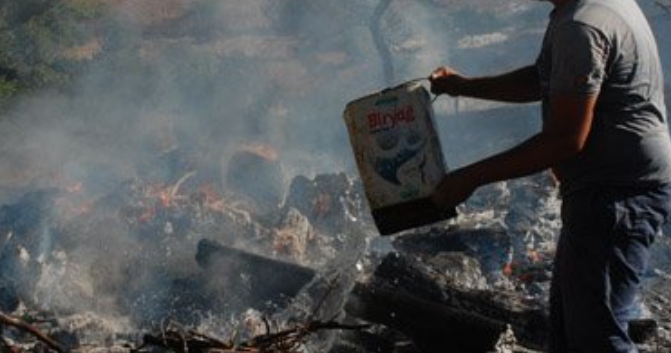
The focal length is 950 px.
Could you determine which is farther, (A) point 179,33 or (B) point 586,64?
(A) point 179,33

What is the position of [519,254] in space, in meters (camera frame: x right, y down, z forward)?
(1.68, 0.71, 8.80)

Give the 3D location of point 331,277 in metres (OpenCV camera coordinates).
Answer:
(-0.03, 0.80, 7.51)

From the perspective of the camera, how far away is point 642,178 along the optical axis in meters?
3.49

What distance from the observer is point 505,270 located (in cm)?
815

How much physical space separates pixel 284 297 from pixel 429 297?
132 cm

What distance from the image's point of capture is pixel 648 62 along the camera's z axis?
138 inches

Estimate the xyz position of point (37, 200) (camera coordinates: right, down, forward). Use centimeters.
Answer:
(-273, 22, 858)

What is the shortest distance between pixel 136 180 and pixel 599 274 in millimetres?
7725

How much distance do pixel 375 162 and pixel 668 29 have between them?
74.9ft

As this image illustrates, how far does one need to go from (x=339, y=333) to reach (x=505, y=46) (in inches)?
740

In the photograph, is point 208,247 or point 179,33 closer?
point 208,247

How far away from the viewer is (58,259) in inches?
313

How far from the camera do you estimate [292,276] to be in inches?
288

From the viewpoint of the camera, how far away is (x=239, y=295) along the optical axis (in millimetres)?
7387

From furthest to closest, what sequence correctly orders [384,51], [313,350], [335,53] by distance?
[335,53] > [384,51] > [313,350]

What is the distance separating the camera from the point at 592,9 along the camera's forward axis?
3.39m

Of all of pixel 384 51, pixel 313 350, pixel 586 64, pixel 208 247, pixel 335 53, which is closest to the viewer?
pixel 586 64

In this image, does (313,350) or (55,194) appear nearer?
(313,350)

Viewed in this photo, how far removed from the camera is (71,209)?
30.4 feet

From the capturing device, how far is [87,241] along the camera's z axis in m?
8.38

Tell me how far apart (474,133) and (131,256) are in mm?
9910

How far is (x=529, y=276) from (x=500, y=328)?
270 cm
